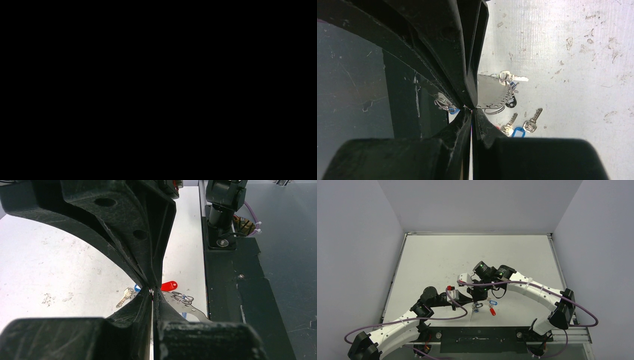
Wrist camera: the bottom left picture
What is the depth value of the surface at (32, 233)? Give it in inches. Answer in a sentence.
I'd say 20.0 inches.
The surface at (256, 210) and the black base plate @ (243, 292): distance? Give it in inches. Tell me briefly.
Approximately 12.5 inches.
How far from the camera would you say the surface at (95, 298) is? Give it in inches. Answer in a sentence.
The surface at (95, 298) sits about 14.0 inches away.
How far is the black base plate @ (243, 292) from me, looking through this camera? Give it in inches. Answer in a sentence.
It's 13.4 inches away.
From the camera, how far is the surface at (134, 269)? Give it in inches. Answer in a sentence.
The depth is 4.8 inches.
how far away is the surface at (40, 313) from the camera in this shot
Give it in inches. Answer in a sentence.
The depth is 13.4 inches.
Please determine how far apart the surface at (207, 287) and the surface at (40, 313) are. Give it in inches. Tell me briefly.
About 14.3 inches, straight-line.
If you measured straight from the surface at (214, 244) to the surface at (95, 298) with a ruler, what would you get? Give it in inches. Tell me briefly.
About 12.6 inches, straight-line.
